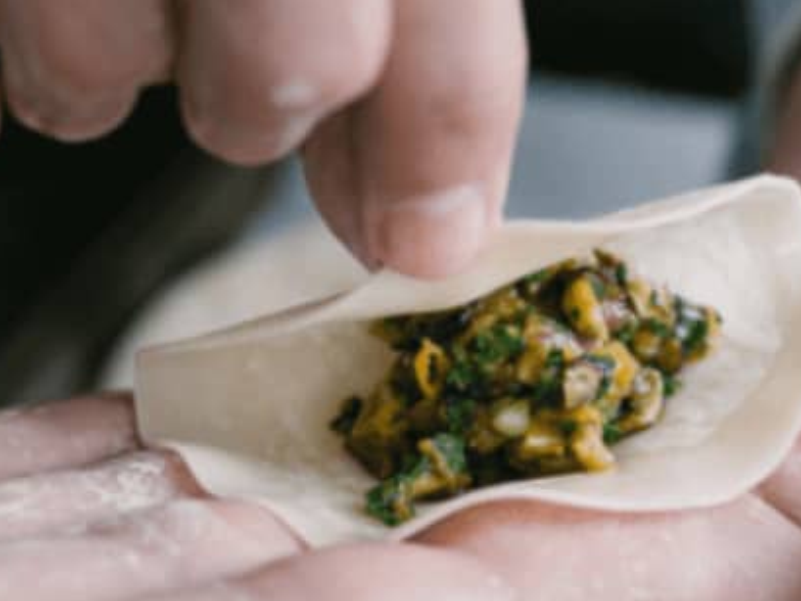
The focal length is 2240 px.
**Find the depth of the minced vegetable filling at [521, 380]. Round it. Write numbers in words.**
twenty-eight centimetres

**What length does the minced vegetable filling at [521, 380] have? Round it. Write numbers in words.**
five centimetres

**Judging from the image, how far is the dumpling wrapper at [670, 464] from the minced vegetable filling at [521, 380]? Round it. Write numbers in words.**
two centimetres

